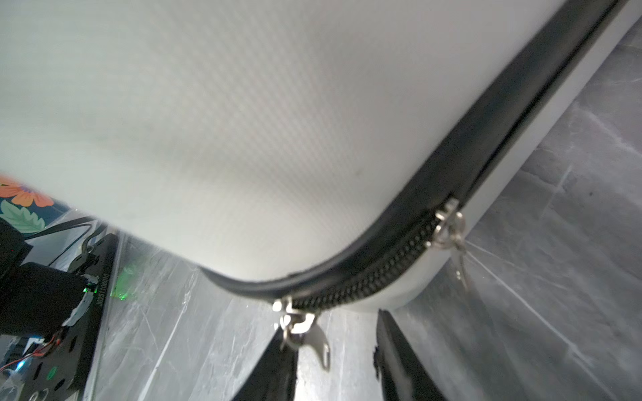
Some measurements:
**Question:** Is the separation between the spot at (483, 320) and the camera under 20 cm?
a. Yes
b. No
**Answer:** a. Yes

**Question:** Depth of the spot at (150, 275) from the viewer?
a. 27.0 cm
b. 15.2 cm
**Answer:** a. 27.0 cm

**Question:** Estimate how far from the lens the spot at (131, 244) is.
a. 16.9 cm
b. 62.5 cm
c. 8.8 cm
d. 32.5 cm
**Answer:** d. 32.5 cm

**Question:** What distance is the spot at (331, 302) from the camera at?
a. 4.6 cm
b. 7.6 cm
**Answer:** b. 7.6 cm

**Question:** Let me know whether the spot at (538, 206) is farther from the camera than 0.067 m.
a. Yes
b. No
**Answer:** a. Yes

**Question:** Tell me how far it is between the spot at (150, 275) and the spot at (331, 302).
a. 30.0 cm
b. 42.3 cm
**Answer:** a. 30.0 cm

